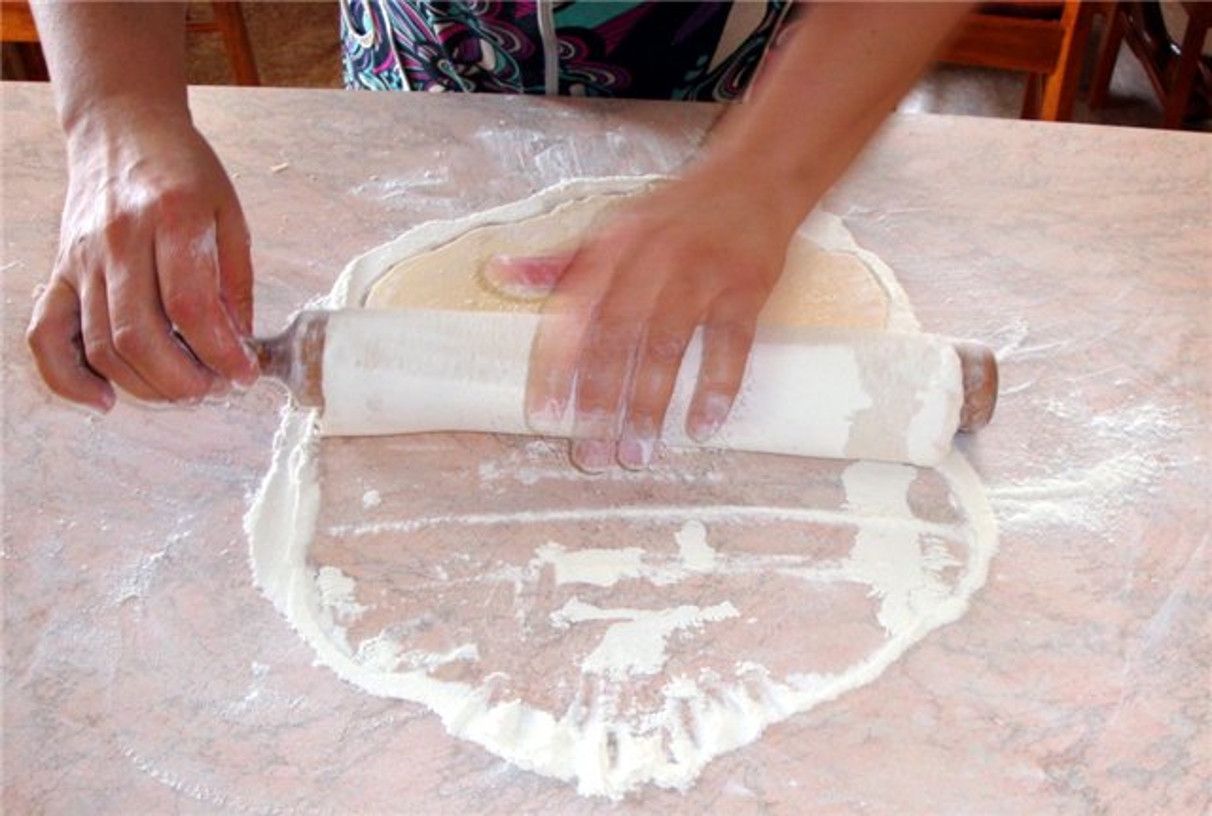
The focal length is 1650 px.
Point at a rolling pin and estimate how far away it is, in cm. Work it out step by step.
Pixel: (764, 411)
Opposite edges: (264, 366), (991, 400)
Apparent span = √((991 - 264)² + (400 - 366)²) = 728 px
Real span ≈ 41.0 cm
Distance = focal length · real span / apparent span = 1650 · 41.0 / 728 = 92.9 cm
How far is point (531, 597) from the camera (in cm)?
87.8
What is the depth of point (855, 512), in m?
0.926
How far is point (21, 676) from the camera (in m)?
0.842
